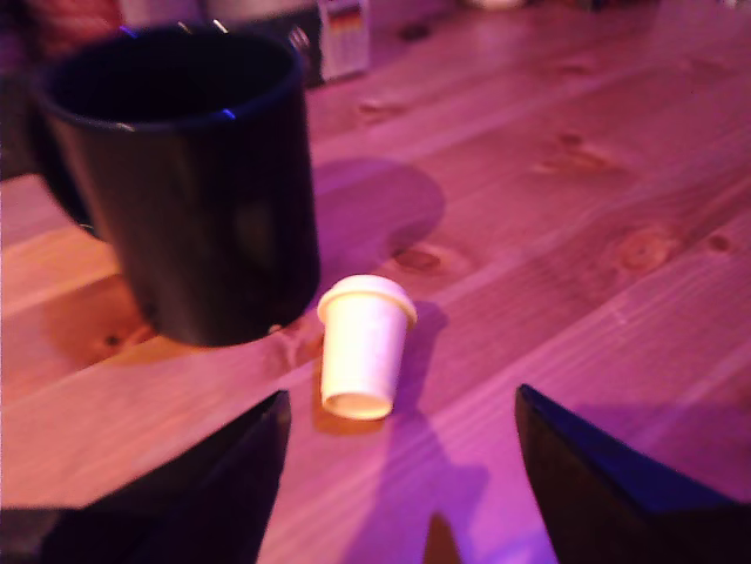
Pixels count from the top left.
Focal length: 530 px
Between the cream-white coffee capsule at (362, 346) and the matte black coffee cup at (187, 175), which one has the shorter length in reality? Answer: the cream-white coffee capsule
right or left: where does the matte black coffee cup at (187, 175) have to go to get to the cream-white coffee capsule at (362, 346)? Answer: right
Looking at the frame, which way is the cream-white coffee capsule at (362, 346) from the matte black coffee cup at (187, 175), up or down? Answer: down
